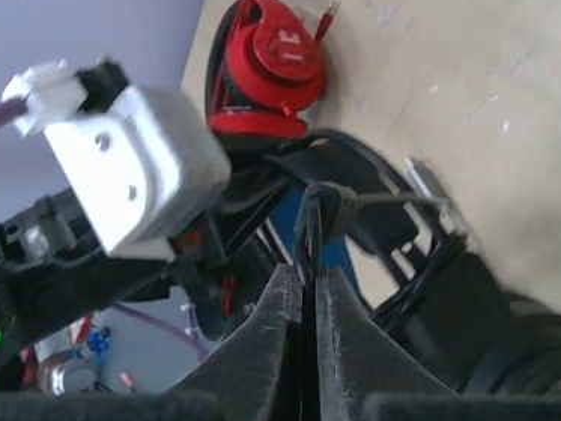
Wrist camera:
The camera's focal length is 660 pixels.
Measure how far pixel (509, 21) and pixel (229, 364) are from each other.
A: 0.388 m B: 0.191 m
A
Which is closer to where the photo was taken from, pixel (98, 57) or pixel (17, 238)?
A: pixel (17, 238) B: pixel (98, 57)
A
between pixel (32, 199) and pixel (509, 21) which is further from camera
A: pixel (509, 21) B: pixel (32, 199)
B
Between pixel (229, 364) and pixel (421, 42), what's closest to the camera?
A: pixel (229, 364) B: pixel (421, 42)
A
